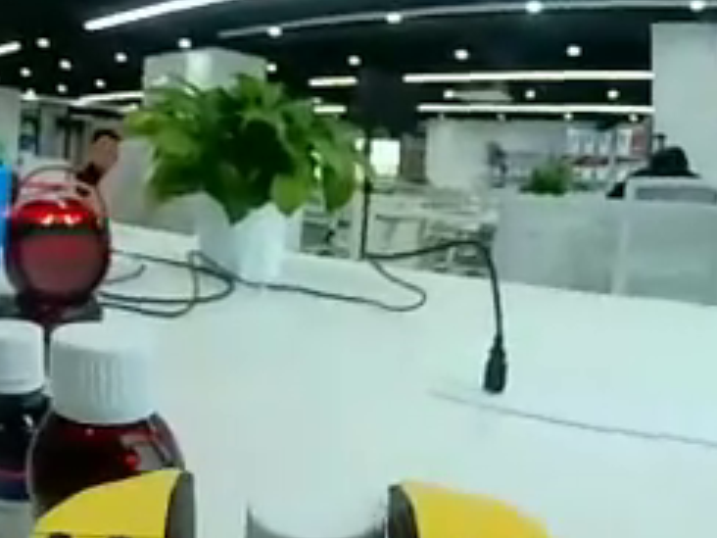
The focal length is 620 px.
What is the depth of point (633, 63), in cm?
494.2
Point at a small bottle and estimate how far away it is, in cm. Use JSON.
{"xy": [4, 413], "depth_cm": 20.0}
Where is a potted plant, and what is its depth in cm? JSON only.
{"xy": [245, 148], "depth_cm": 87.6}
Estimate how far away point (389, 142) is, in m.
4.801
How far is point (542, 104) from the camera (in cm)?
500.7
